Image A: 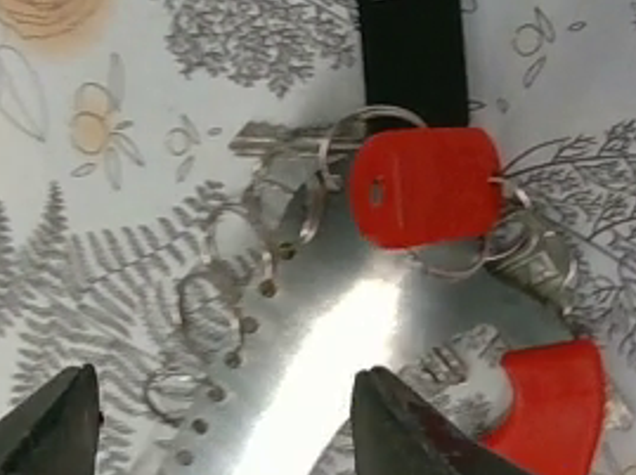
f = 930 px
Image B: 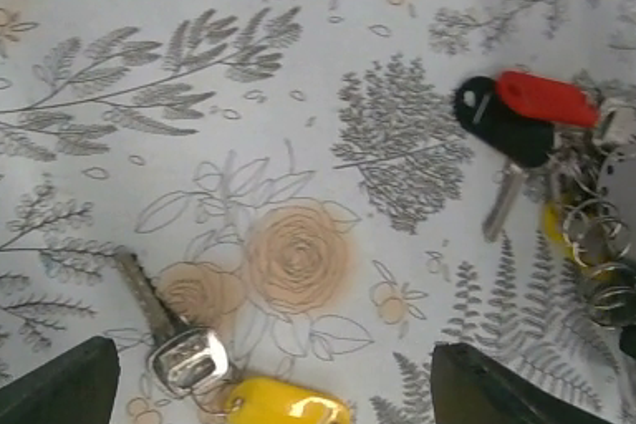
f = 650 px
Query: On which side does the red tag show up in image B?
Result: Right.
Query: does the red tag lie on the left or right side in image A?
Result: Right.
